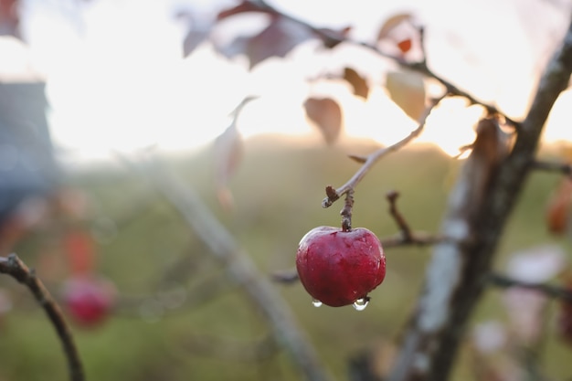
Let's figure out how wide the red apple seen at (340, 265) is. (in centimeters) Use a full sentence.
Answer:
The span of the red apple seen at (340, 265) from edge to edge is 3.1 centimeters.
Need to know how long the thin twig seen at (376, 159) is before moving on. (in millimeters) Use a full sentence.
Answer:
The physical length of the thin twig seen at (376, 159) comes to roughly 57 millimeters.
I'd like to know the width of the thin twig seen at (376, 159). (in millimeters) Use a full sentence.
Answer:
The width of the thin twig seen at (376, 159) is 3 millimeters.
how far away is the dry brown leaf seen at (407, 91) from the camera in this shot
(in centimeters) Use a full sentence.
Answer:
From where the picture was taken, the dry brown leaf seen at (407, 91) is about 35.7 centimeters away.
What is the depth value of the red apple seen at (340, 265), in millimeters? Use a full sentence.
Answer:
The z-distance from the camera to the red apple seen at (340, 265) is 293 millimeters.
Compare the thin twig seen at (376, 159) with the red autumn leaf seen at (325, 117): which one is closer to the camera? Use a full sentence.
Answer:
Of the thin twig seen at (376, 159) and the red autumn leaf seen at (325, 117), the camera is closer to the thin twig.
